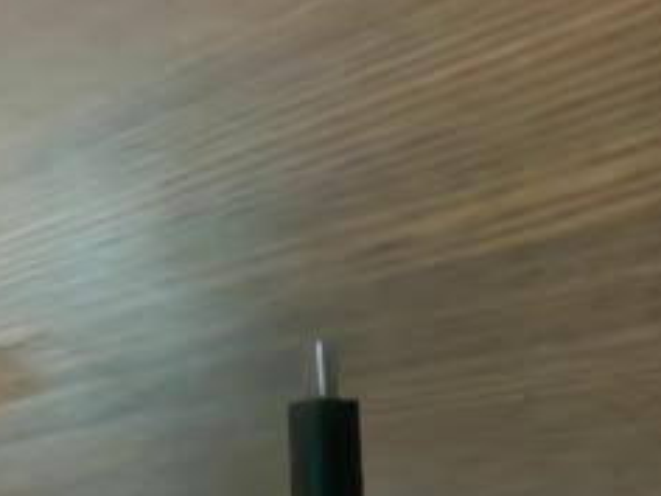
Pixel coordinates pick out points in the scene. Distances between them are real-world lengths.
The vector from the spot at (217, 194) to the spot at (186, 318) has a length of 3 cm.
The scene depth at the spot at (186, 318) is 21 cm.
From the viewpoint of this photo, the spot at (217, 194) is 21 cm away.
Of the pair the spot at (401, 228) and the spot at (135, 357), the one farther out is the spot at (135, 357).
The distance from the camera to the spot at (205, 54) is 21 cm.
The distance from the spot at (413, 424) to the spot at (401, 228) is 4 cm.
